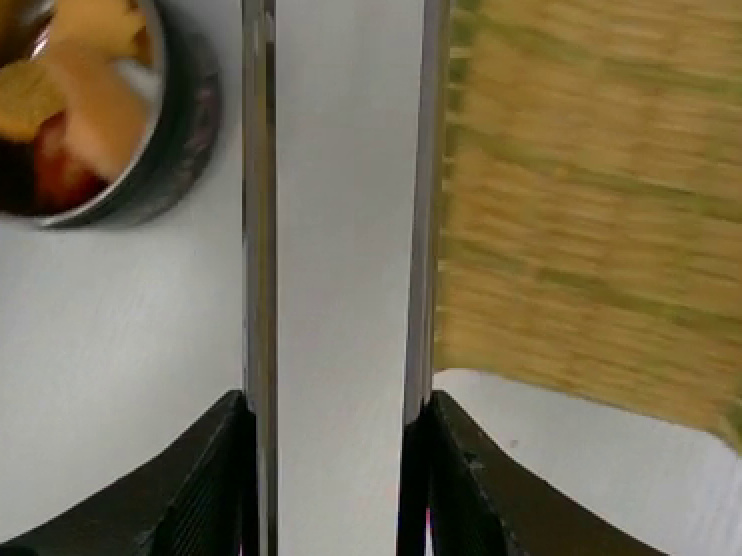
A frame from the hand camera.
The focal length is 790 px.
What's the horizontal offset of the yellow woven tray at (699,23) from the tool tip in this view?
0.139 m to the right
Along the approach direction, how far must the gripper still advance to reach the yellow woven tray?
0.195 m
